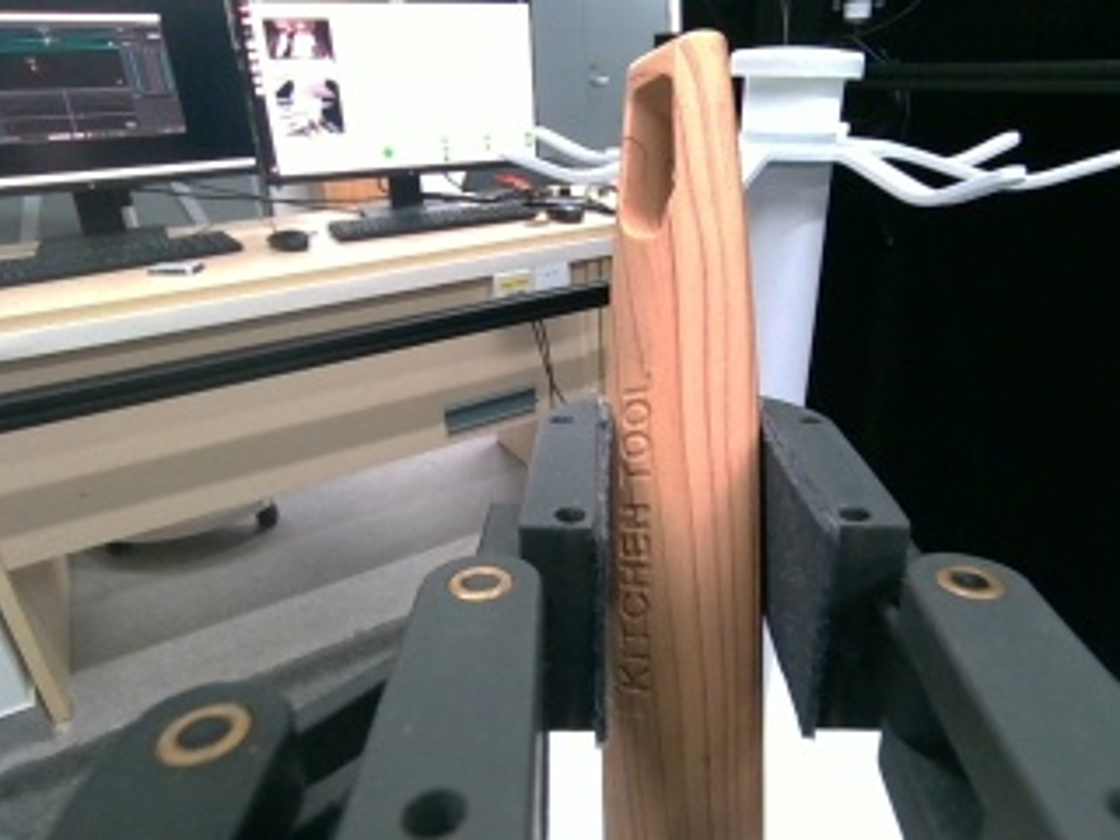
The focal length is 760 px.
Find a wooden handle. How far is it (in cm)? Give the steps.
Position in the image: (684, 750)
Edges: (617, 435), (757, 435)
Span in the image = 757 − 617 = 140 px
True span ≈ 1.7 cm
Depth = focal length × true span / span in the image = 760 × 1.7 / 140 = 9.2 cm
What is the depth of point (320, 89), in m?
1.520
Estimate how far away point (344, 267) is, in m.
1.346
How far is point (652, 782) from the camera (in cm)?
9.2
